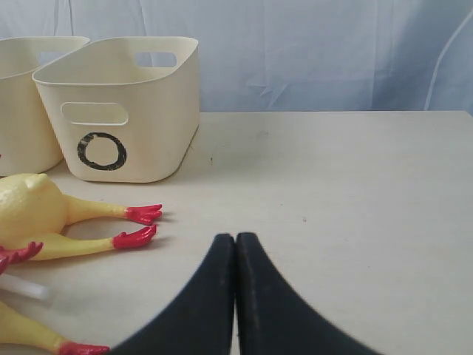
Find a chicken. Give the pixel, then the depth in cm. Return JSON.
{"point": [29, 203], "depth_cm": 36}
